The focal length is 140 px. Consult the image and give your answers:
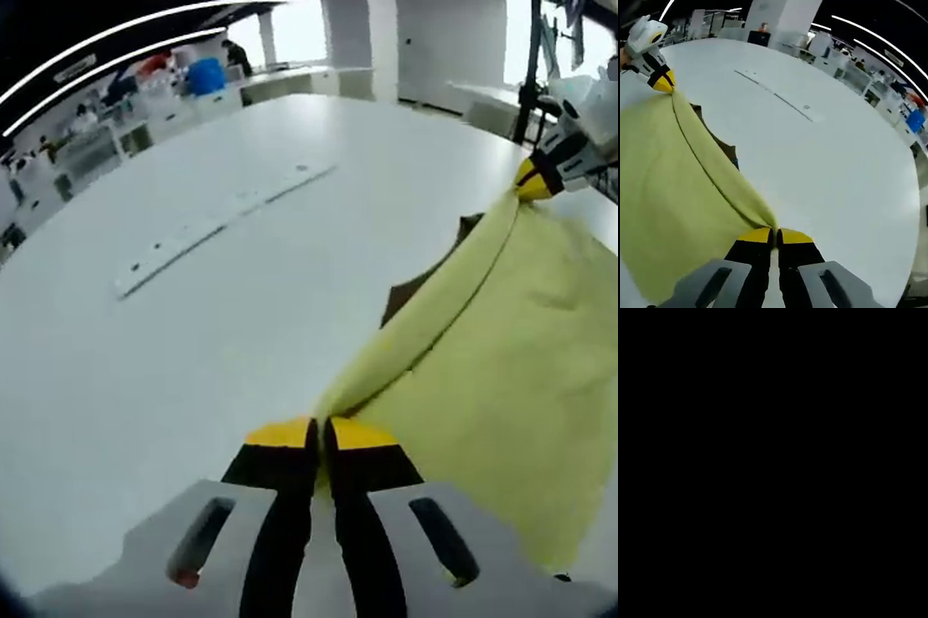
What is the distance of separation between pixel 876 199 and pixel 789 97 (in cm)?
29.0

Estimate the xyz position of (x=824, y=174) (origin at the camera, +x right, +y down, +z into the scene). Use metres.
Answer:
(0.073, 0.029, 0.187)

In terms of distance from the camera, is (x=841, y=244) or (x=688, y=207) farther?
(x=841, y=244)

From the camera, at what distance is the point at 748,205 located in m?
0.12

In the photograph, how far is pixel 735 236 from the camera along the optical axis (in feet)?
0.34

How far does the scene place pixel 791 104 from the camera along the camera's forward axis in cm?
28.7

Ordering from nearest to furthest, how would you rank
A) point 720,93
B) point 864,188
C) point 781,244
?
point 781,244 → point 864,188 → point 720,93

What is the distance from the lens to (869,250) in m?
0.12

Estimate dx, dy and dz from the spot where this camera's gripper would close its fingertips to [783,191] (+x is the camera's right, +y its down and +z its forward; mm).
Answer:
(2, -23, 31)

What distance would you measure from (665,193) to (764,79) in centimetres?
35.7

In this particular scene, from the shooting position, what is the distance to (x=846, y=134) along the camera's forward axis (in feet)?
0.92

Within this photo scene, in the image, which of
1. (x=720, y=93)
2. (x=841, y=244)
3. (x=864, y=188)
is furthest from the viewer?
(x=720, y=93)

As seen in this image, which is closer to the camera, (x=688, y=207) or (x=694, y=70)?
(x=688, y=207)

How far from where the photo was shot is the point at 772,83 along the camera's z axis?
0.34 metres

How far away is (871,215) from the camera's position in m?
0.16

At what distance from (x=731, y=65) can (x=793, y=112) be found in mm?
315

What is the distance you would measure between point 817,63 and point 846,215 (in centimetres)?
227.3

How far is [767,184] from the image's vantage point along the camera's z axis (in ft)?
0.51

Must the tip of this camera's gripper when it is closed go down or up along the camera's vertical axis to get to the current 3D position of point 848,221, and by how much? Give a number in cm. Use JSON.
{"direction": "down", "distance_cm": 2.4}

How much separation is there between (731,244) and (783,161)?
119mm

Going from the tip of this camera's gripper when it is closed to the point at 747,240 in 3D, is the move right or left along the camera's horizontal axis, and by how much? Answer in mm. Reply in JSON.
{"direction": "left", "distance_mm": 28}

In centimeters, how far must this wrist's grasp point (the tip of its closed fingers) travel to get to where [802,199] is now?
4.1

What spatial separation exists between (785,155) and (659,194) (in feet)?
0.55

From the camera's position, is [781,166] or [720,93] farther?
[720,93]

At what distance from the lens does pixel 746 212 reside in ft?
0.39

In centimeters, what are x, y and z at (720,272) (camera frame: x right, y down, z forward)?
(-2.6, 5.8, 4.3)

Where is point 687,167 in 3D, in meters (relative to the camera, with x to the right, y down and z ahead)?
(-0.096, 0.013, 0.130)
